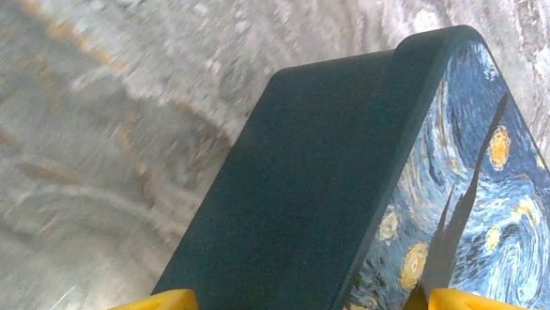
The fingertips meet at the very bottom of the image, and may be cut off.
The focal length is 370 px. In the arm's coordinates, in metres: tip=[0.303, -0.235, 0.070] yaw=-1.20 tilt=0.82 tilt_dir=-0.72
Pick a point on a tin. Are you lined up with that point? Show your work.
Tin: pixel (319, 227)
Going straight down, the gripper lands at: (306, 307)
Gap right in the picture ≈ -0.003 m
Gap up in the picture ≈ 0.023 m
Picture right, in the arm's axes = (cos(yaw), sin(yaw)) = (cos(-1.20), sin(-1.20)) = (0.362, -0.932)
Picture up, in the arm's axes = (-sin(yaw), cos(yaw)) = (0.932, 0.362)
Move = gap right · picture right + gap up · picture up = -0.003 · (0.362, -0.932) + 0.023 · (0.932, 0.362) = (0.020, 0.011) m
Target = tip + move = (0.303, -0.235) + (0.020, 0.011) = (0.323, -0.224) m
Length of the move = √(0.020² + 0.011²) = 0.023 m
Lined up (within 0.02 m)? 0.023 ≥ 0.02, so no
